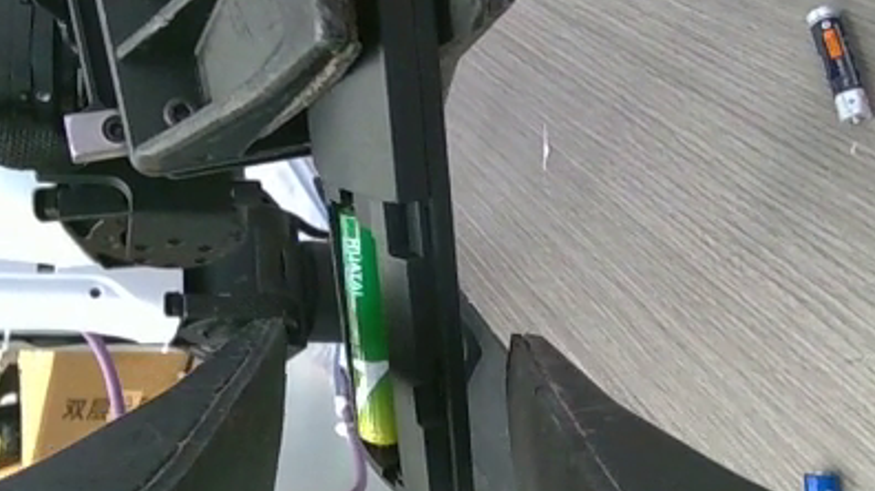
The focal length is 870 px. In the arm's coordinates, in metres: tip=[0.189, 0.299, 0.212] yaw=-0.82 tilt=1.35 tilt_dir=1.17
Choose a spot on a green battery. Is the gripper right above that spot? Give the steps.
Green battery: at (367, 326)
Going straight down, the gripper lands at: (393, 340)
Gap right in the image ≈ 0.000 m
Gap up in the image ≈ 0.003 m
Image right, in the arm's axes = (cos(yaw), sin(yaw)) = (cos(-0.82), sin(-0.82)) = (0.682, -0.731)
Image up, in the arm's axes = (-sin(yaw), cos(yaw)) = (0.731, 0.682)
Move = gap right × image right + gap up × image up = 0.000 × (0.682, -0.731) + 0.003 × (0.731, 0.682) = (0.002, 0.002) m
Goal = tip + move = (0.189, 0.299) + (0.002, 0.002) = (0.191, 0.301) m
Distance to move = √(0.002² + 0.002²) = 0.003 m
Lined up (within 0.02 m)? 0.003 < 0.02, so yes
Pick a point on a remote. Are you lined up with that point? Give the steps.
Remote: at (403, 38)
Going straight down, the gripper lands at: (393, 340)
Gap right in the image ≈ 0.037 m
Gap up in the image ≈ 0.037 m
Image right, in the arm's axes = (cos(yaw), sin(yaw)) = (cos(-0.82), sin(-0.82)) = (0.682, -0.731)
Image up, in the arm's axes = (-sin(yaw), cos(yaw)) = (0.731, 0.682)
Move = gap right × image right + gap up × image up = 0.037 × (0.682, -0.731) + 0.037 × (0.731, 0.682) = (0.052, -0.002) m
Goal = tip + move = (0.189, 0.299) + (0.052, -0.002) = (0.241, 0.297) m
Distance to move = √(0.052² + (-0.002)²) = 0.052 m
Lined up (within 0.02 m)? 0.052 ≥ 0.02, so no
